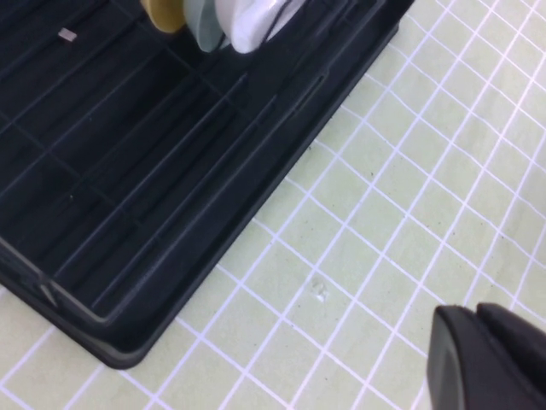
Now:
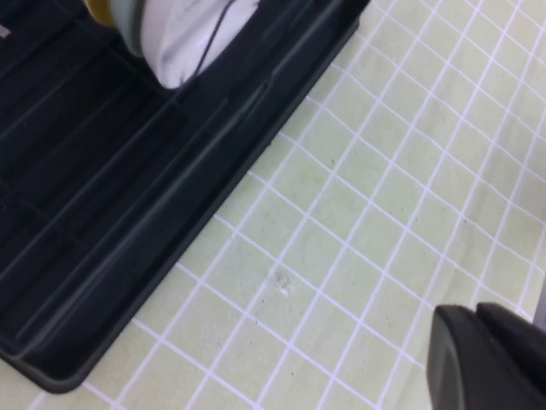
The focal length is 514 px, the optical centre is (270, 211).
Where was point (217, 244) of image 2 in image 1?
[257, 249]
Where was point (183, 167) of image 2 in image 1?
[228, 173]
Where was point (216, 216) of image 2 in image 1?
[257, 222]
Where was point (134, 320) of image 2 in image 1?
[177, 316]
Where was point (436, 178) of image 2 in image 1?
[474, 195]
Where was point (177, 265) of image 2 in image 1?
[218, 266]
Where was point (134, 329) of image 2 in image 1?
[176, 325]
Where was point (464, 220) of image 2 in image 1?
[501, 236]
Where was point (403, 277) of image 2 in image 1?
[438, 290]
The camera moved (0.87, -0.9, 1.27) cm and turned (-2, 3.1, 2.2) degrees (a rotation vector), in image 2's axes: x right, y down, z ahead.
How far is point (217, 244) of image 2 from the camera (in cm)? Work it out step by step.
Match in image 1: (257, 249)
Lens distortion: small
Without the rotation = (257, 249) rotated by (2, -3.1, -2.2) degrees = (230, 232)
Parallax in x = 230 - 217 = 13 px
Pixels from centre = 230 - 270 = -40 px
Depth = (focal length × move right - pixels from centre × move ahead) / parallax = (514 × 0.87 - (-40) × 1.27) / 13 = (447.18 - (-50.8)) / 13 = 497.98 / 13 = 38.3 cm
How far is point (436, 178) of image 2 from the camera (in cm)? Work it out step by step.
Match in image 1: (474, 195)
Lens distortion: small
Without the rotation = (474, 195) rotated by (2, -3.1, -2.2) degrees = (442, 170)
Parallax in y = 170 - 178 = -8 px, too small to triangulate
Depth by eye ≈ 47.5 cm
